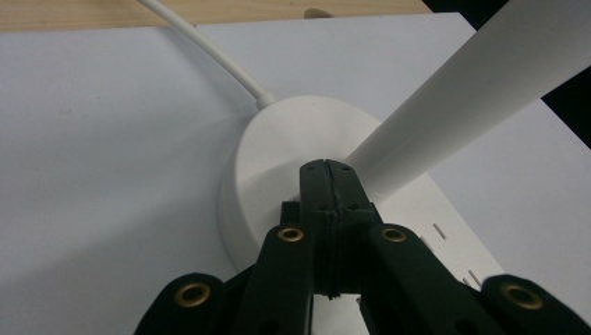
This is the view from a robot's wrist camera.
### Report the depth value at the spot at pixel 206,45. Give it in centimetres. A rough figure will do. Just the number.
16

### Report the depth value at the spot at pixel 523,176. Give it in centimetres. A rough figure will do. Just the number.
26

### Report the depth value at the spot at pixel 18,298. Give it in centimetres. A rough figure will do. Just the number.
9

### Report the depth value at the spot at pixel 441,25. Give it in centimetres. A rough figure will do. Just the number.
36

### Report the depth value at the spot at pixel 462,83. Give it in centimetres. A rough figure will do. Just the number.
7

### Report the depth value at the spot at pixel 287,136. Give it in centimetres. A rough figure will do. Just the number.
12

